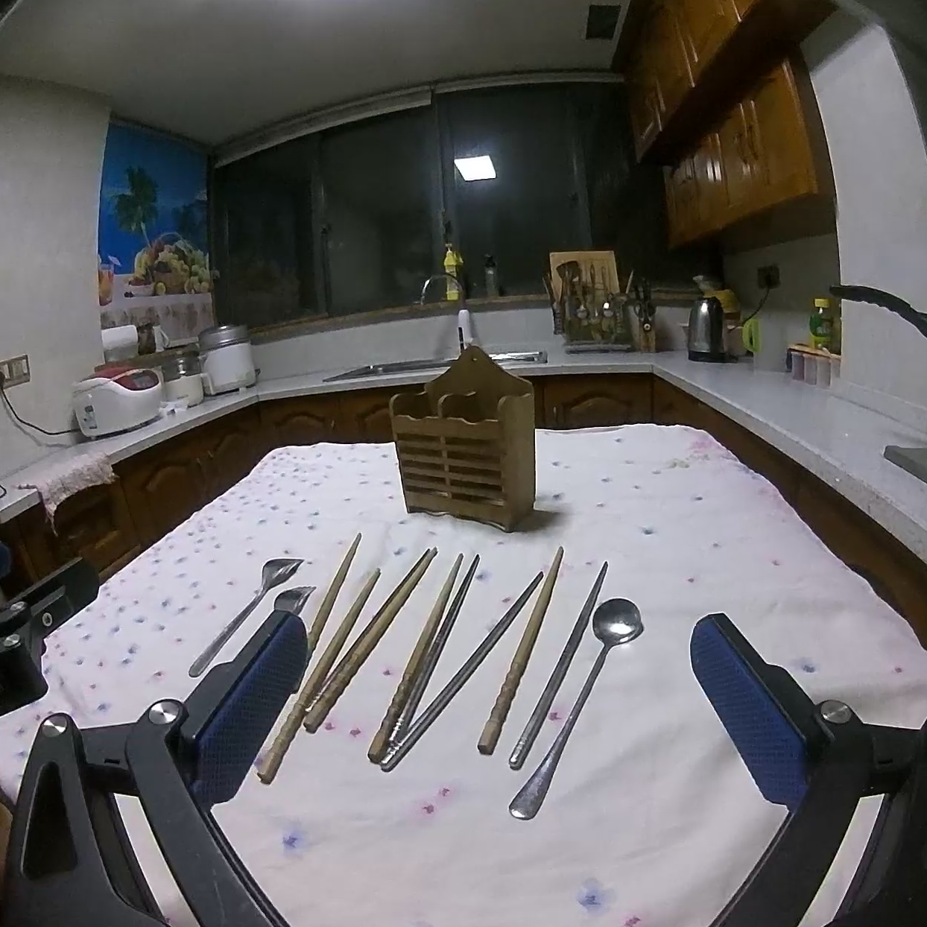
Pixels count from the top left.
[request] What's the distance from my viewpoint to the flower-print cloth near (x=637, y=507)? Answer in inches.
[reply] Maybe 19.8 inches.
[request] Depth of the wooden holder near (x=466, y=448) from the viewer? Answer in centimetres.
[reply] Depth: 47.7 centimetres.
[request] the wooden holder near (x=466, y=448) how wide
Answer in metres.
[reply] About 0.160 metres.
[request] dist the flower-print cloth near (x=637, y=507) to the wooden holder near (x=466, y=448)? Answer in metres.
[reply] approx 0.203 metres
